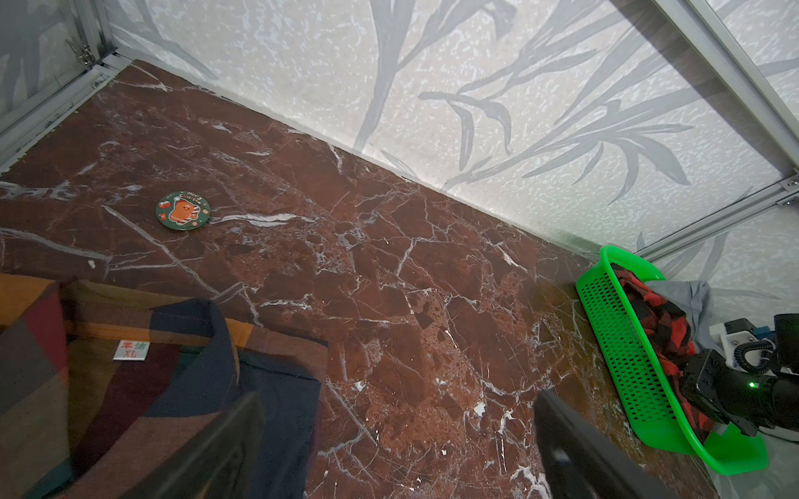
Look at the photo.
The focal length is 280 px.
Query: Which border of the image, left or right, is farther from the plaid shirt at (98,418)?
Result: right
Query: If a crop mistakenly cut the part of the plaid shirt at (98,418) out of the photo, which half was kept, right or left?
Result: right
